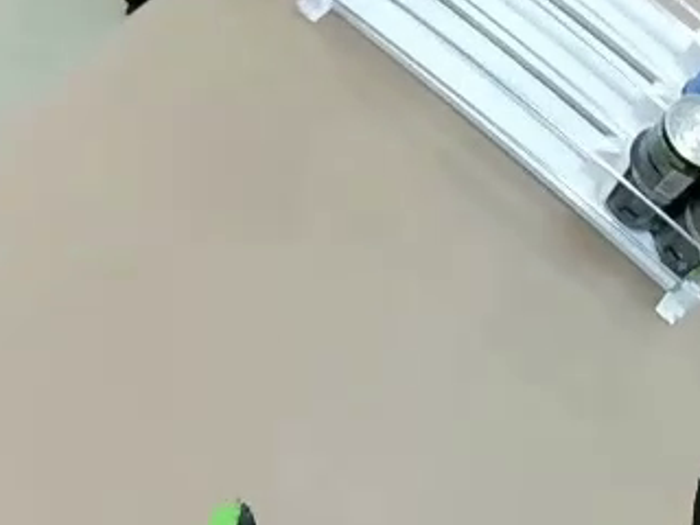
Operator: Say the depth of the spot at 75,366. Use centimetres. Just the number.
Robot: 51.3
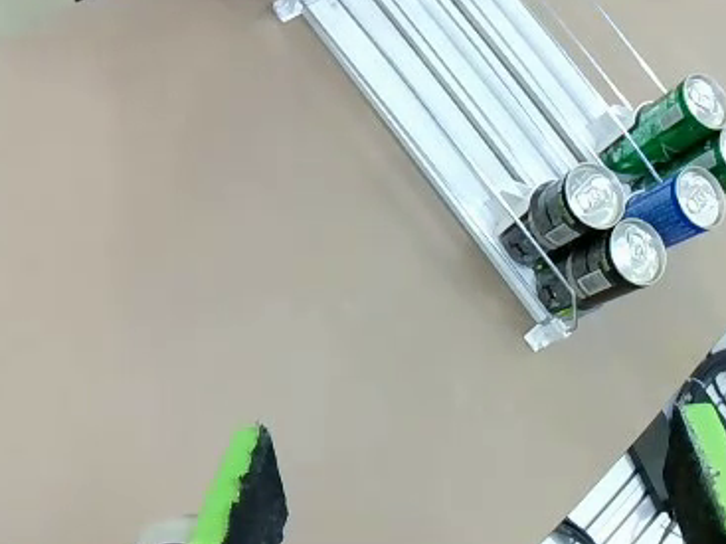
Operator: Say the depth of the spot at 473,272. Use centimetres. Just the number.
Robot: 60.0
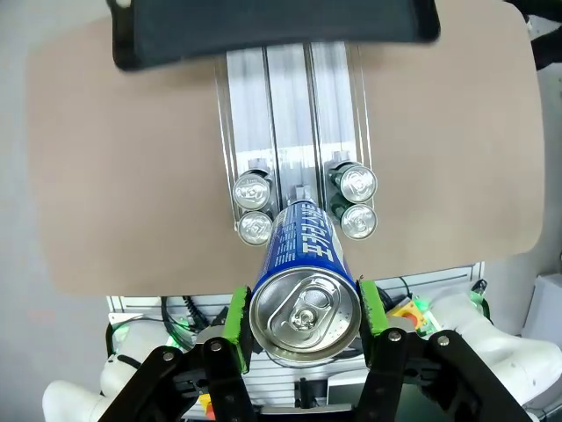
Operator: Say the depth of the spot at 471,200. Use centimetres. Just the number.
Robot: 57.1
